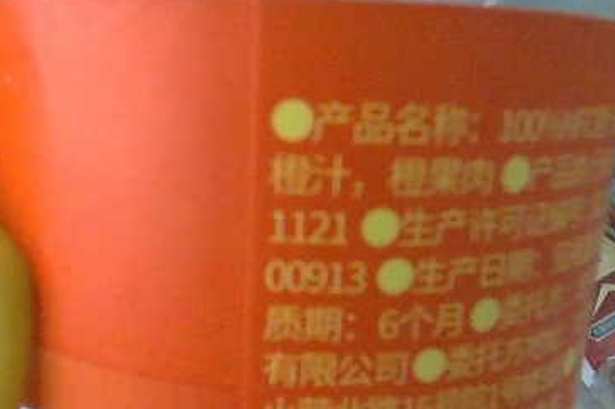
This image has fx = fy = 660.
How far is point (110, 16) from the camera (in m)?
0.040
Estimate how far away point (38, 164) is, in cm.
4.5
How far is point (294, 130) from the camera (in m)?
0.040
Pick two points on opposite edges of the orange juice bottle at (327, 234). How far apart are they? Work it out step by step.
Actual span ~ 4.3 cm
Endpoints: (14, 234), (598, 234)
Apparent span = 598 - 14 = 584 px
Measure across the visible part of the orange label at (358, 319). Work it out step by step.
Actual span ~ 4.1 cm
Endpoints: (43, 315), (585, 323)
Apparent span = sqrt((585 - 43)**2 + (323 - 315)**2) = 542 px
